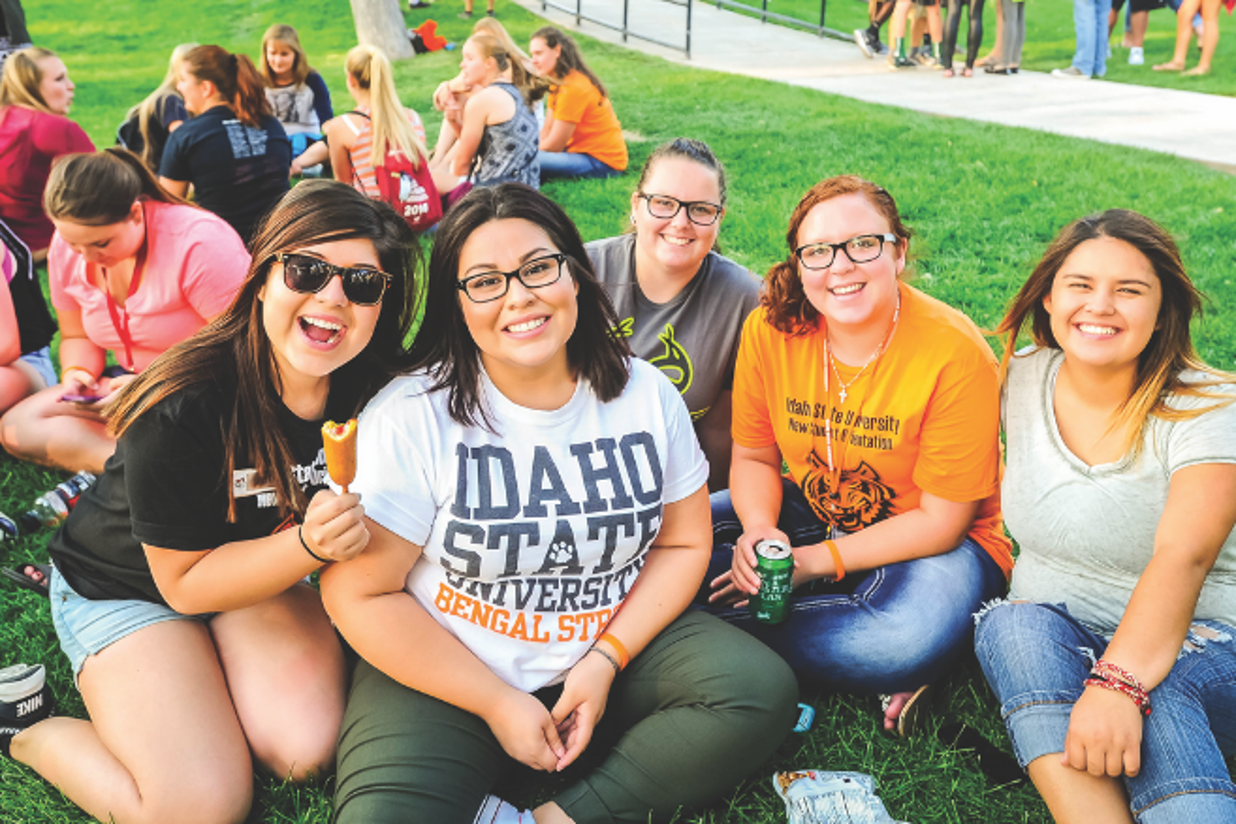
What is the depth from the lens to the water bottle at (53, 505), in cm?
386.5
